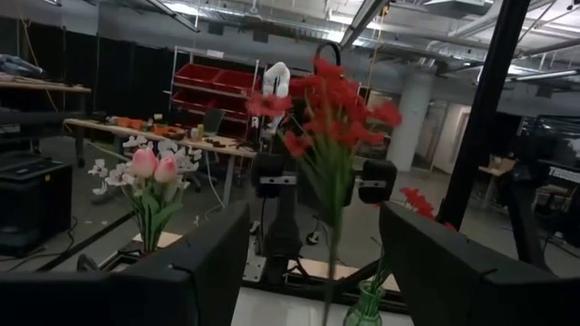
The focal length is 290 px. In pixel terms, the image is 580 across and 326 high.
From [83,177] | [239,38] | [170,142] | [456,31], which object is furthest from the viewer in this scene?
[239,38]

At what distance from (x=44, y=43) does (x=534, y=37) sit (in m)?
6.41

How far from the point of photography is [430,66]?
5053mm

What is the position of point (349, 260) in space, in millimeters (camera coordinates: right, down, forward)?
(522, 862, 2664)

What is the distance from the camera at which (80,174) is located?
348.3 cm

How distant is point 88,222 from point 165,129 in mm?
1052

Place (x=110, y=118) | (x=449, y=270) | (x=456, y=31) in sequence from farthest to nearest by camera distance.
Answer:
(x=456, y=31) > (x=110, y=118) > (x=449, y=270)

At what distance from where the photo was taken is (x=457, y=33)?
160.43 inches

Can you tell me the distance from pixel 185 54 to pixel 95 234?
2.52 meters

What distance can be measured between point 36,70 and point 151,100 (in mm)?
1318

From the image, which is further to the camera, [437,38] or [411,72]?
[411,72]

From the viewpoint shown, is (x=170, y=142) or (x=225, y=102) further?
(x=225, y=102)

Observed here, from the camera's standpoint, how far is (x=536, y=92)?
471.5 cm

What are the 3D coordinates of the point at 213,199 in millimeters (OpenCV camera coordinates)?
(-937, 407, 3502)

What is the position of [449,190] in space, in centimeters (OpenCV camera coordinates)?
(34.8, 5.5, 64.7)

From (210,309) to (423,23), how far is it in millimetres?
4869

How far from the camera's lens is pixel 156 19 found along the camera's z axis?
459.1 centimetres

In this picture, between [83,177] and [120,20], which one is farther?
[120,20]

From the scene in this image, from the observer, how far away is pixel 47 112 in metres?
3.16

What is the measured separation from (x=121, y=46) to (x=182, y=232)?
107.78 inches

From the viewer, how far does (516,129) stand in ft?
16.08

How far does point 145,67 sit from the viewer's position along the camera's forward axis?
12.475 ft

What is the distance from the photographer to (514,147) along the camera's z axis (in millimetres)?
4947
